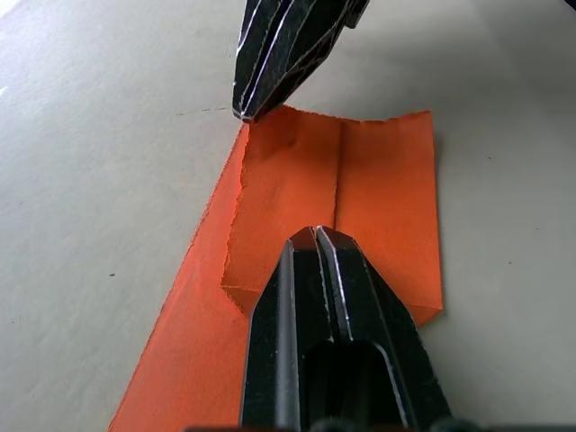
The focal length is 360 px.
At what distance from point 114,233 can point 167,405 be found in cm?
5.5

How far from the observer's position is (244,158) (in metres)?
0.123

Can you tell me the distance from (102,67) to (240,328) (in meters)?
0.152

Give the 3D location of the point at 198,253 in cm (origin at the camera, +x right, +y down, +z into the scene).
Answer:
(-2.6, 1.2, 10.5)

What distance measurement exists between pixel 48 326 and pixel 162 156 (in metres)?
0.066

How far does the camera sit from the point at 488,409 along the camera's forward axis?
0.078 metres

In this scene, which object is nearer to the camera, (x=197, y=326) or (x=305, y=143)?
(x=197, y=326)

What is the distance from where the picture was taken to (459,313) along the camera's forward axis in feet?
0.299

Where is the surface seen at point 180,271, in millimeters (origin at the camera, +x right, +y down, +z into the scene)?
(-31, 16, 102)

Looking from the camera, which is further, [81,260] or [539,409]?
[81,260]

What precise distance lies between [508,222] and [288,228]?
0.220 ft

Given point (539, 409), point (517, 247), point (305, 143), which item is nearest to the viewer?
point (539, 409)

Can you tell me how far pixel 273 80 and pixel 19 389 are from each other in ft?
0.345

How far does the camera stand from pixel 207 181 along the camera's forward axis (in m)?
0.121

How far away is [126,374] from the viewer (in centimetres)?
8.5

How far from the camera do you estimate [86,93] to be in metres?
0.160

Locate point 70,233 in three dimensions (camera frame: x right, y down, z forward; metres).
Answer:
(-0.069, 0.006, 0.111)

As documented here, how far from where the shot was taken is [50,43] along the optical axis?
0.191 meters

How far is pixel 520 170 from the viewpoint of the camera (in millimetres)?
119

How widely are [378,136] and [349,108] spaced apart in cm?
2.1

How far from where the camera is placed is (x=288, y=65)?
106mm

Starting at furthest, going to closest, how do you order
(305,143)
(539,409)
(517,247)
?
1. (305,143)
2. (517,247)
3. (539,409)

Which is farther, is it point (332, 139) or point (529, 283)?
point (332, 139)
